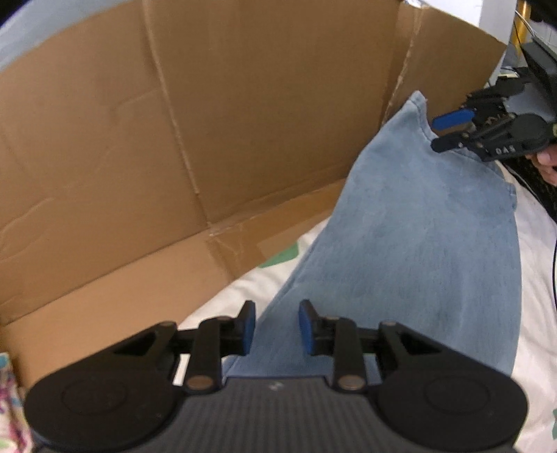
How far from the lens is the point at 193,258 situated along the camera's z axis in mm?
238

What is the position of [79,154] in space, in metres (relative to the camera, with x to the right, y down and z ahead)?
(-0.131, -0.055, 0.131)

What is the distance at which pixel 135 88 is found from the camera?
0.126m

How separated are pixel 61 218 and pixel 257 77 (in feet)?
0.622

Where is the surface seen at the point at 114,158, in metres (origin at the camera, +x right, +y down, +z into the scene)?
(-0.112, -0.054, 0.151)

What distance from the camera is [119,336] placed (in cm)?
18.7

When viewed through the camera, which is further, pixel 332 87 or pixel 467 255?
pixel 332 87

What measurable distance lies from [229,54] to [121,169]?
113 millimetres

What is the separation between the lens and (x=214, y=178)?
21.5 cm

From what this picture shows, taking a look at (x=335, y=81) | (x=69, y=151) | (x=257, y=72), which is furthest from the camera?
(x=335, y=81)

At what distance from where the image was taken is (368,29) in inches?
6.52

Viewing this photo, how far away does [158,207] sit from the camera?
0.665 ft

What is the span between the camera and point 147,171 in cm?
17.5

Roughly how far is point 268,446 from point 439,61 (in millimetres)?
354

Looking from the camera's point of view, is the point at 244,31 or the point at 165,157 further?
the point at 165,157

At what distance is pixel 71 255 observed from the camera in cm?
17.6

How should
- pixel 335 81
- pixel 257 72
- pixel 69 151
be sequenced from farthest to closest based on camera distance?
pixel 335 81, pixel 257 72, pixel 69 151

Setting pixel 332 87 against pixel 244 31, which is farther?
pixel 332 87

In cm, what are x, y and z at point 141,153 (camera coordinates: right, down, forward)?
(-9.5, -5.9, 16.2)

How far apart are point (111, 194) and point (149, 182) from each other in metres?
0.032

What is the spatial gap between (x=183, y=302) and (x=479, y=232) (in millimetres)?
288

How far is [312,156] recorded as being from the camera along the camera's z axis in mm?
255

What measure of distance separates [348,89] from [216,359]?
25.0cm
